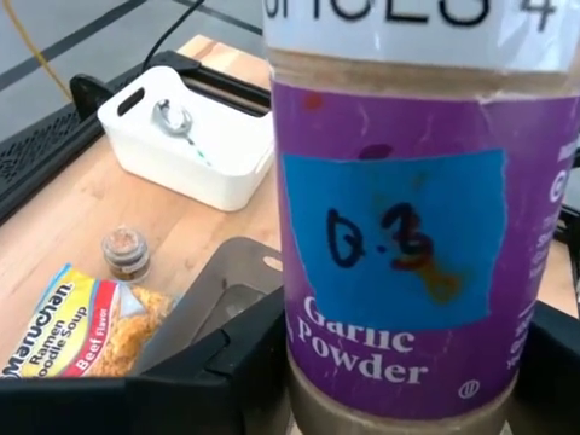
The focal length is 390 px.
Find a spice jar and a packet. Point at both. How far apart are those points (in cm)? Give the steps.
Spice jar: pixel (123, 243), depth ≈ 39.2 cm
Packet: pixel (97, 319), depth ≈ 34.6 cm
Gap across the image ≈ 6.5 cm
Depth gap = 39.2 − 34.6 = 4.6 cm
Straight-line distance = √(gap across the image² + depth gap²) = √(6.5² + 4.6²) = 8.0 cm
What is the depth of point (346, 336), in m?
0.06
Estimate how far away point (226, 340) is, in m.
0.07
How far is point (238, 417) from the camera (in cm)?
6.0
